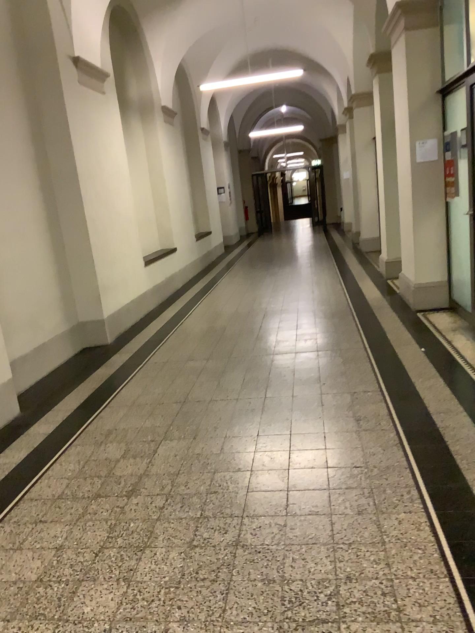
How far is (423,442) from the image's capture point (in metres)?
2.86

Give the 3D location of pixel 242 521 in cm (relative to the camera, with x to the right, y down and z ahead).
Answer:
(3, 95, 237)

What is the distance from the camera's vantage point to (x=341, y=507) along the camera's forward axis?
2.38 m

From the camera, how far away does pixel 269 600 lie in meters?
1.90

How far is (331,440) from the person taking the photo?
3.03 metres

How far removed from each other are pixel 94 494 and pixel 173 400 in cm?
123

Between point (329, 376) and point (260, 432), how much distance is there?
103 centimetres

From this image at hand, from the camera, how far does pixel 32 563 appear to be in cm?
225

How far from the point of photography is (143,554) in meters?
2.22

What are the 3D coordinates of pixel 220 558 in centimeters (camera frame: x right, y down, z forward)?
(-7, 101, 214)

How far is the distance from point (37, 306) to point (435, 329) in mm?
3690

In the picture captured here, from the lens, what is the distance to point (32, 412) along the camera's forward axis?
3955 millimetres

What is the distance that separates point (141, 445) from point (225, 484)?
2.52 feet

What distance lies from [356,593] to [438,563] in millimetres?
342

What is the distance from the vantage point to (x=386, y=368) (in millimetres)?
4078

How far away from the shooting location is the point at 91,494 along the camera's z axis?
2.73 meters

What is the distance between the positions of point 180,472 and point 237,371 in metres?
1.59

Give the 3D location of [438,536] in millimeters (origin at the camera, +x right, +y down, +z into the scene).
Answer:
(808, 911, 2111)
